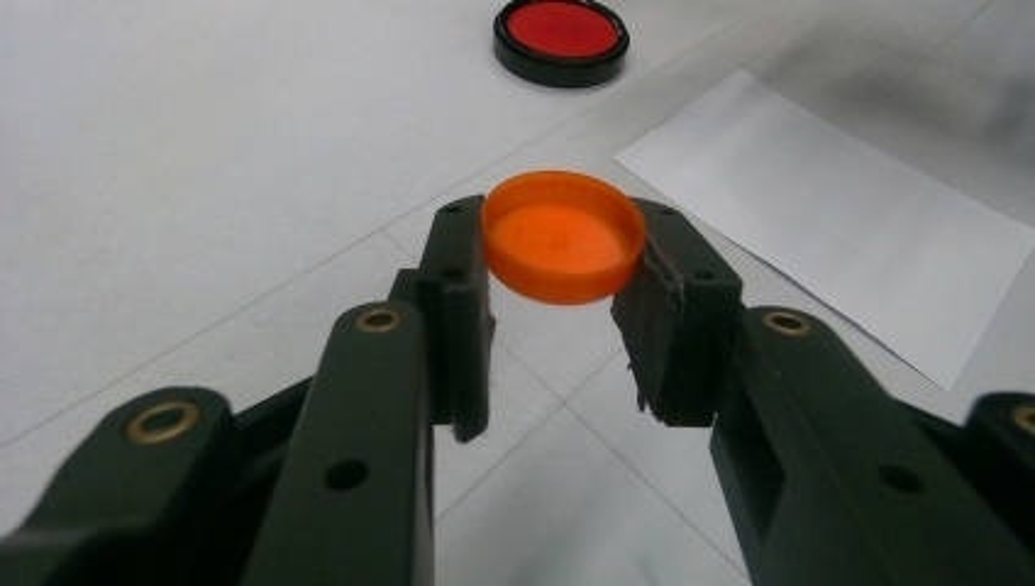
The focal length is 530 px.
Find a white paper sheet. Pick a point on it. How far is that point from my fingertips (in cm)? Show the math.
Where the fingertips would meet: pixel (541, 270), depth ~ 10.8 cm
White paper sheet: pixel (897, 250), depth ~ 21.2 cm
Ahead = object depth - fingertip depth = 21.2 - 10.8 = 10.4 cm
Right of the fingertips ~ 14.9 cm
Down from the fingertips ~ -1.3 cm
Distance = sqrt(ahead**2 + right**2 + down**2) = sqrt(10.4**2 + 14.9**2 + (-1.3)**2) = 18.2 cm
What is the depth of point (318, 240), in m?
0.19
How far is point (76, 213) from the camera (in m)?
0.19
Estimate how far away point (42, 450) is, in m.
0.14
